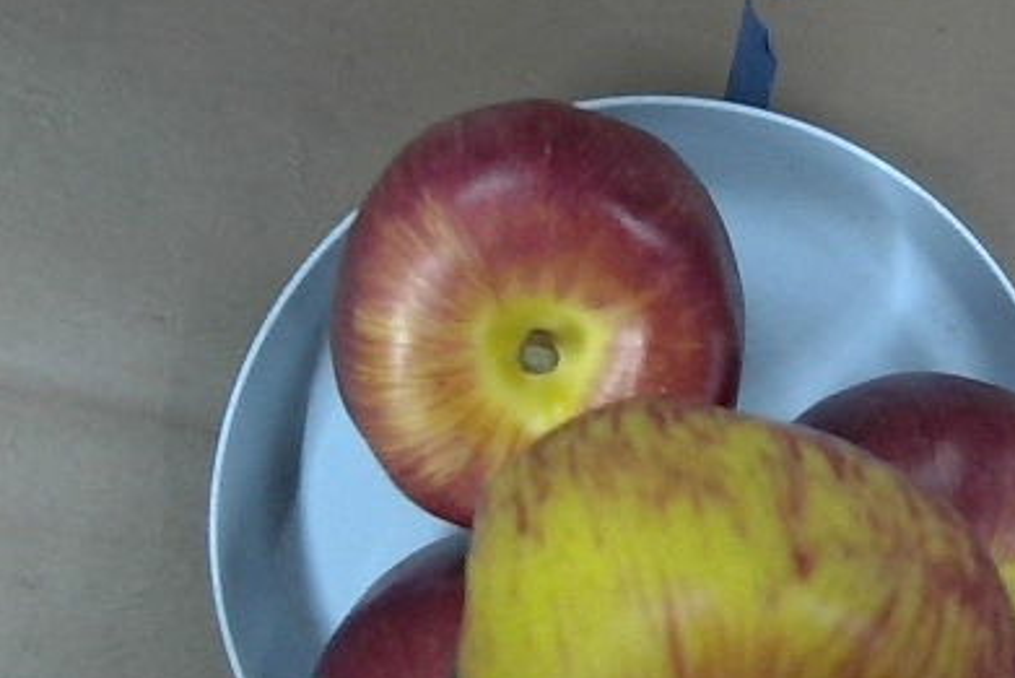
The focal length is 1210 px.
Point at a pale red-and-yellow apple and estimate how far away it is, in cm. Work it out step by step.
Pixel: (536, 266)
Endpoints: (338, 375), (713, 204)
Apparent span = √((713 - 338)² + (375 - 204)²) = 412 px
Real span ≈ 7.0 cm
Distance from the camera = focal length × real span / apparent span = 1210 × 7.0 / 412 = 20.6 cm
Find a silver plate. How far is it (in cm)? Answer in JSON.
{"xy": [865, 279], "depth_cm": 26.4}
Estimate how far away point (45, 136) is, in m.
0.258
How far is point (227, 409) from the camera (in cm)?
24.4
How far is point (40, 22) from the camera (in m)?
0.255
